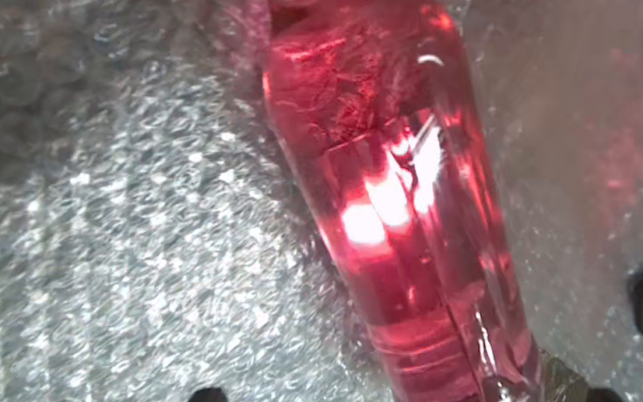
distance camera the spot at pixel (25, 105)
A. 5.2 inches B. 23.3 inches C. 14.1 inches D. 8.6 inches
A
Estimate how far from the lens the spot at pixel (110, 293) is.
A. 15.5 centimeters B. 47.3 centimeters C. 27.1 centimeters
A
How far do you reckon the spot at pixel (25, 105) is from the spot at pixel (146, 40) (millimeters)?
30 millimeters
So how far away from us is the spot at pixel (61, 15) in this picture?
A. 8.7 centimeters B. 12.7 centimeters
B
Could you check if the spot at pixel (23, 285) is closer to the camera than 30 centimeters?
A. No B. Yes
B
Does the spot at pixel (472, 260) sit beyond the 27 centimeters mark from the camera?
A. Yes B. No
B
